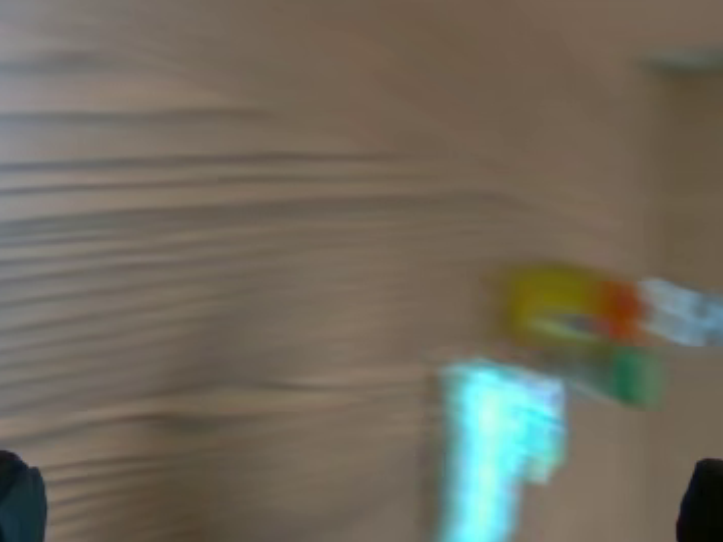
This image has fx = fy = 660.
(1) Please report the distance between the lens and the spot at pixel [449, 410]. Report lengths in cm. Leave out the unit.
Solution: 44.9
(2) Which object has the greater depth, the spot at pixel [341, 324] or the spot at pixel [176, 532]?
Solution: spot at pixel [341, 324]
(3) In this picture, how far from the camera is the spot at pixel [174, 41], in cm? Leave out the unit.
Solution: 24.0
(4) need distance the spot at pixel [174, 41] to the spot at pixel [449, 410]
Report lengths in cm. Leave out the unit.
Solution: 30.3
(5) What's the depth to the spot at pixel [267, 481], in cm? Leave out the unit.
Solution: 29.9
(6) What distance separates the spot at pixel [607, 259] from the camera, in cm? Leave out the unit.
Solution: 77.3
